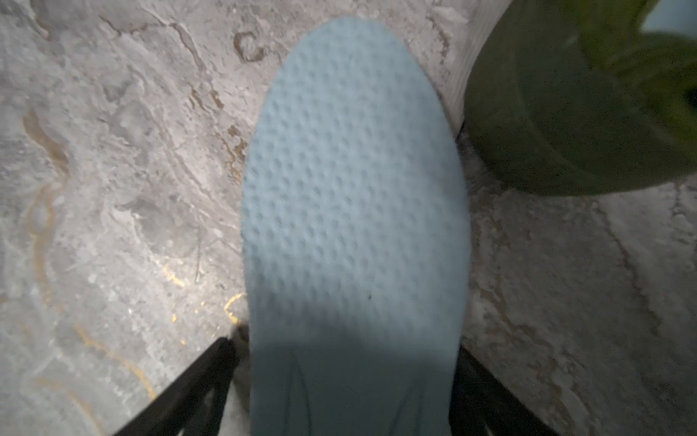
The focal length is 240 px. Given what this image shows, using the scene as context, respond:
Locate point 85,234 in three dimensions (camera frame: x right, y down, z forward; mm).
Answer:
(-101, 8, 98)

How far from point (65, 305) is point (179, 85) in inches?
3.69

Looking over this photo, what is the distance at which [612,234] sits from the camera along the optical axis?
0.333ft

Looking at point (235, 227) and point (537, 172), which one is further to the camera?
point (235, 227)

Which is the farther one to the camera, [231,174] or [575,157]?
[231,174]

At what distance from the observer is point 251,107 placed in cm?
10.0

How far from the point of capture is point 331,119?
87 millimetres

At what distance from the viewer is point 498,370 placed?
0.10 meters

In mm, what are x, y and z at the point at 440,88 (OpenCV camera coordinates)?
(43, -49, 102)

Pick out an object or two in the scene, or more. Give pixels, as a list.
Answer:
- insole (354, 188)

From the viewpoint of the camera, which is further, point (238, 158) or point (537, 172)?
point (238, 158)

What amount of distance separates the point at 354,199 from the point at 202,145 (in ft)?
0.22

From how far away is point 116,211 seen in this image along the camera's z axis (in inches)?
3.87

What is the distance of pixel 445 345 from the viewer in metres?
0.08

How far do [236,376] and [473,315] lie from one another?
9.9cm

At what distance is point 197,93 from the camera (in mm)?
100

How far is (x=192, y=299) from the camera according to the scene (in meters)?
0.10

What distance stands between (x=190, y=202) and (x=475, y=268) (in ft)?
0.39
